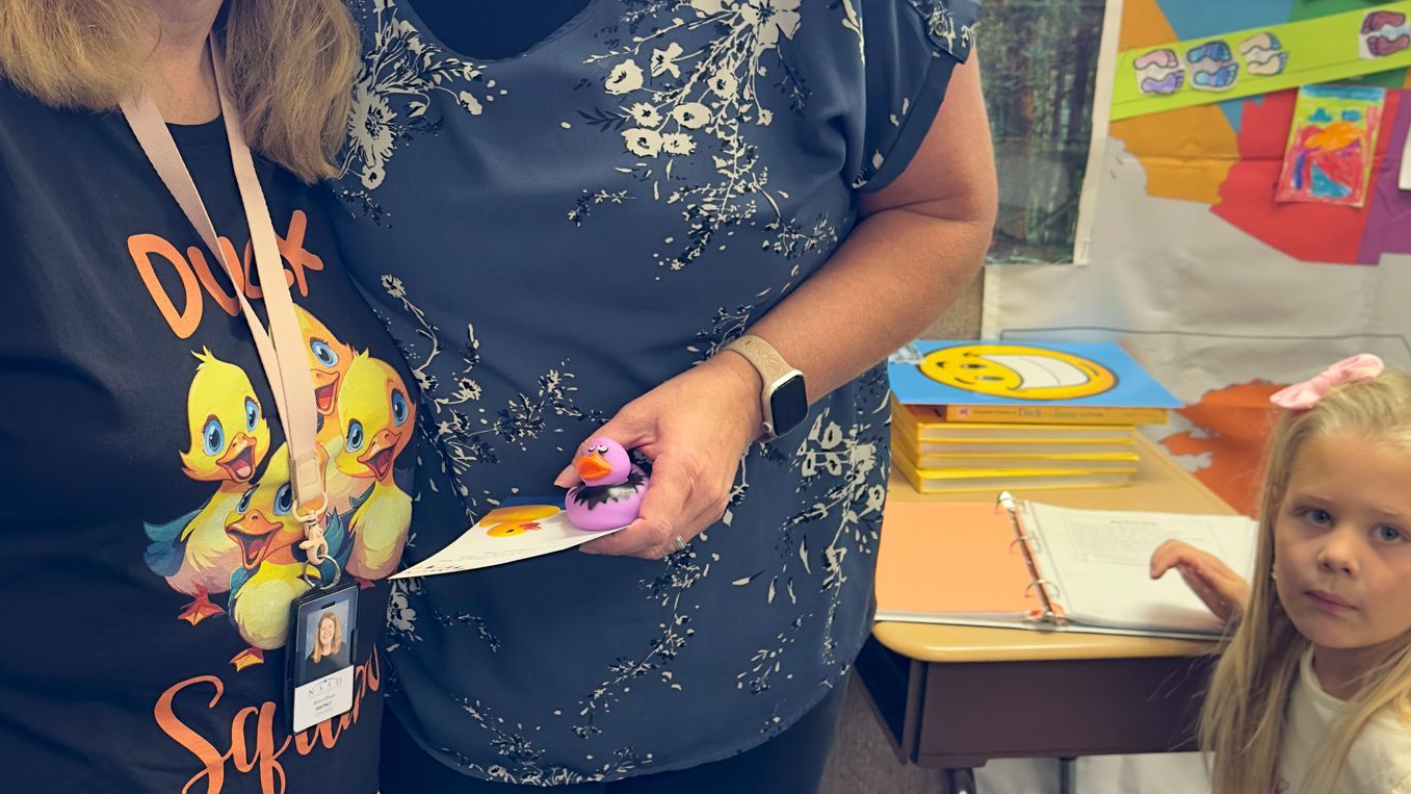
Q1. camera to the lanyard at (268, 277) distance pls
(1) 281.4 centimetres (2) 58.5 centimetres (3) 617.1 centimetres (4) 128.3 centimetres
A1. (4)

